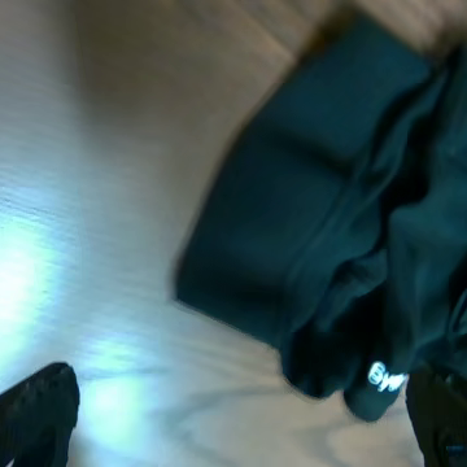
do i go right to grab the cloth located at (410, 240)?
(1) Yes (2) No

(1) Yes

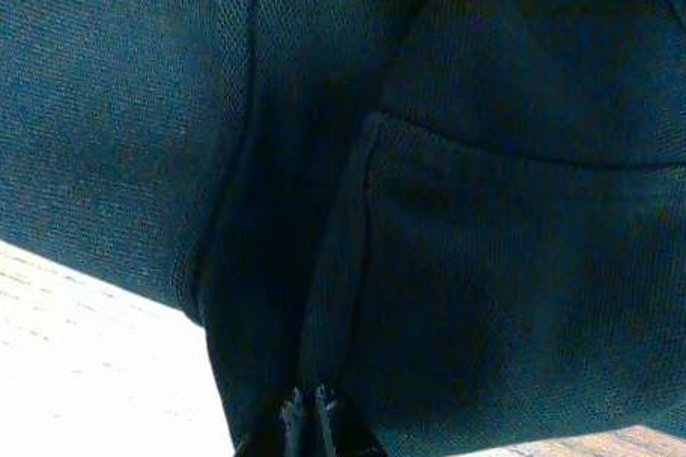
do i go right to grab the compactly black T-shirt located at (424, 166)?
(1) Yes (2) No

(1) Yes

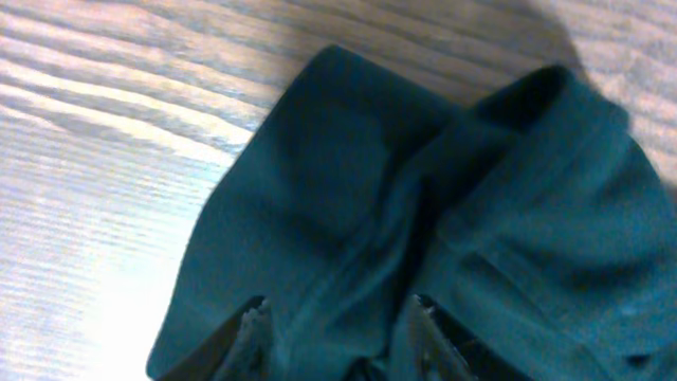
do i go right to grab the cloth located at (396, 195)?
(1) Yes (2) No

(1) Yes

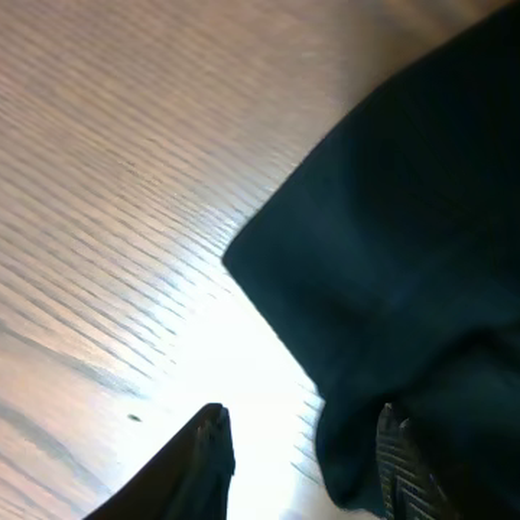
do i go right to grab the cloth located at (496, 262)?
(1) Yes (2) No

(1) Yes

